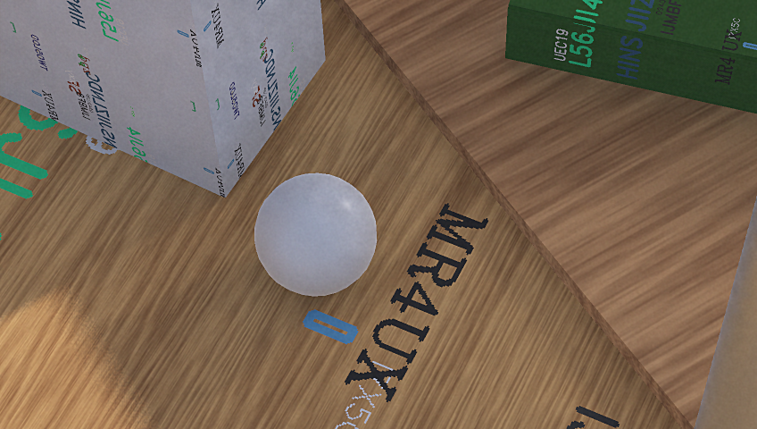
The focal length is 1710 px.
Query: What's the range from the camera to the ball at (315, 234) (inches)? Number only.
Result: 21.1
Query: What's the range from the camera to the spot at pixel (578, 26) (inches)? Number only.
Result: 23.0
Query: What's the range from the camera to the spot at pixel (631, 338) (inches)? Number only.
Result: 21.5
